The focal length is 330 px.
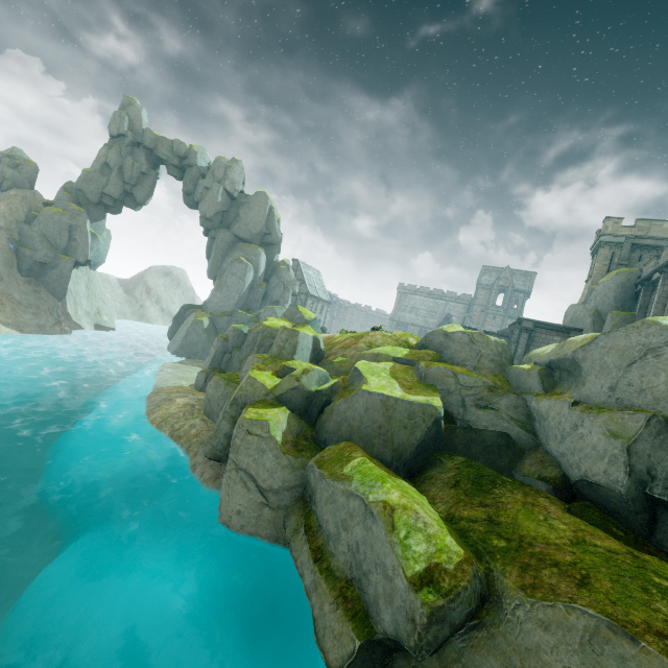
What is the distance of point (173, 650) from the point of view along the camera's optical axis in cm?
944

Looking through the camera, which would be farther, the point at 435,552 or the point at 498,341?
the point at 498,341

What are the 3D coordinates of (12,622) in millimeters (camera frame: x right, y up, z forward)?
(-10318, -9248, 10703)

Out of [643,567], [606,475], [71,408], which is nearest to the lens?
[643,567]

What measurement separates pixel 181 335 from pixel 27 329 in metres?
14.4

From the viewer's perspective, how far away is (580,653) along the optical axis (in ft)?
19.1

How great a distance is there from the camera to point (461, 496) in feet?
32.4

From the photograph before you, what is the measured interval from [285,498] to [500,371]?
10899 millimetres

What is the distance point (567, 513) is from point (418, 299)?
68368mm

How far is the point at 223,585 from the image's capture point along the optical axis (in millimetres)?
11078

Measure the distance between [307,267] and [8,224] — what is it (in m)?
42.2

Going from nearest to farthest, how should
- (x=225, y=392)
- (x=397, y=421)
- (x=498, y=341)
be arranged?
(x=397, y=421) < (x=498, y=341) < (x=225, y=392)

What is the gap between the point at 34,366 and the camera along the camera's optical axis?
100.0 feet

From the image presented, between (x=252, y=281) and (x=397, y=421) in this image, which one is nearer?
(x=397, y=421)

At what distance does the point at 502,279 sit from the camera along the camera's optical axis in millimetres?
65312

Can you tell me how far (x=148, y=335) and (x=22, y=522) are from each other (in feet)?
176

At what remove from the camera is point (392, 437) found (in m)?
12.1

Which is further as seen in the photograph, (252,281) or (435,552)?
(252,281)

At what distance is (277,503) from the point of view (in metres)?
12.2

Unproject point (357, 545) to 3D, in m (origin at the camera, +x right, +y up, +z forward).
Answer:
(0.61, -5.46, 8.63)

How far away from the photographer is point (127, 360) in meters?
45.2

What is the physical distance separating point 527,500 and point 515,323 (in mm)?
22761

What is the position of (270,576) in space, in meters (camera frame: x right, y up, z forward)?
(-2.24, -8.62, 11.87)
